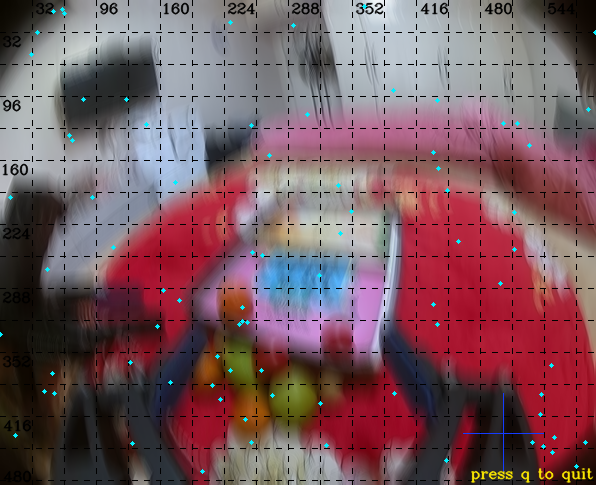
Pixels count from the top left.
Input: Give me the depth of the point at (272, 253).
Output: 13.5 inches
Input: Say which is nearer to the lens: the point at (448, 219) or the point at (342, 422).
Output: The point at (342, 422)
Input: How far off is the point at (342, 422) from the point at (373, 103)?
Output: 109.3 inches
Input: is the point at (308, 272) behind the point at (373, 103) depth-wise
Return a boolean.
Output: False
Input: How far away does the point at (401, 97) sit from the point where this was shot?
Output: 71.4 inches
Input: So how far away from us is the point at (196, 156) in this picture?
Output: 56.1 inches
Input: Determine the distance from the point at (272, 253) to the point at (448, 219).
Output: 12.2 inches
